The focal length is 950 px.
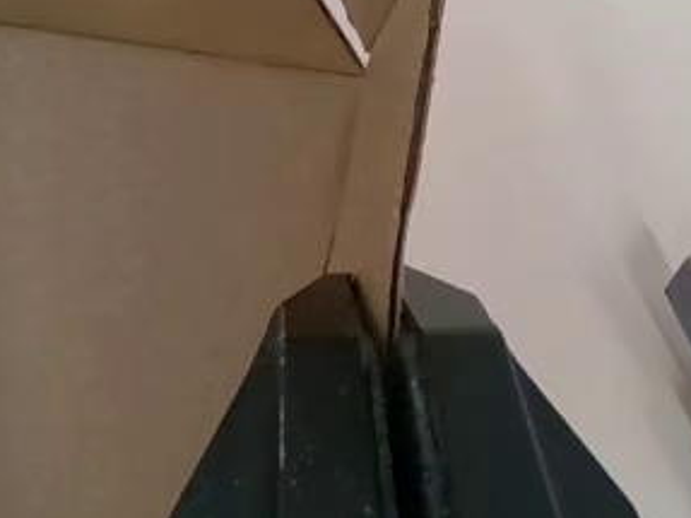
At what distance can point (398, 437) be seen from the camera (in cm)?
6.9

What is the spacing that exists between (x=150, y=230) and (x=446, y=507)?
9.2cm

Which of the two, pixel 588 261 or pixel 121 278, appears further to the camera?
pixel 588 261

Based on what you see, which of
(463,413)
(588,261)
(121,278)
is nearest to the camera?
(463,413)

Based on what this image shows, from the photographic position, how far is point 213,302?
13.9cm

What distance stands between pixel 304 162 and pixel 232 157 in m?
0.01

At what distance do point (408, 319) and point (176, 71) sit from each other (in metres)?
0.08

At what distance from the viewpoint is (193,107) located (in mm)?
147

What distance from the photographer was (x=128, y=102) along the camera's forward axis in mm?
150

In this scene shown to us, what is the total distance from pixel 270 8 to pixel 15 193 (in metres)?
0.05

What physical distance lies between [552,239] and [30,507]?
0.12 meters

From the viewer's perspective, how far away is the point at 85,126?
150mm

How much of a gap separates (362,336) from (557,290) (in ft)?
0.46

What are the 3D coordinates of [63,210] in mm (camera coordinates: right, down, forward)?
(-44, -8, 148)

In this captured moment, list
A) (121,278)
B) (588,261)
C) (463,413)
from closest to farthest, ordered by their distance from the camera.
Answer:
(463,413), (121,278), (588,261)

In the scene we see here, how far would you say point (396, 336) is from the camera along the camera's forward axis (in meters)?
0.08

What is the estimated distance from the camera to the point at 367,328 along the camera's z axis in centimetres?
8.1

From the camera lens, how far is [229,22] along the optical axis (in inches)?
5.57

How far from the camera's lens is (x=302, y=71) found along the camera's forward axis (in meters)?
0.14

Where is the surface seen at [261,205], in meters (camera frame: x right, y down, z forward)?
(-0.013, -0.008, 0.141)

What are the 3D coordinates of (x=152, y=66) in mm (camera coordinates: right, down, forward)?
(-31, -31, 150)

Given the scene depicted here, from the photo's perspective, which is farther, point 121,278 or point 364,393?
point 121,278
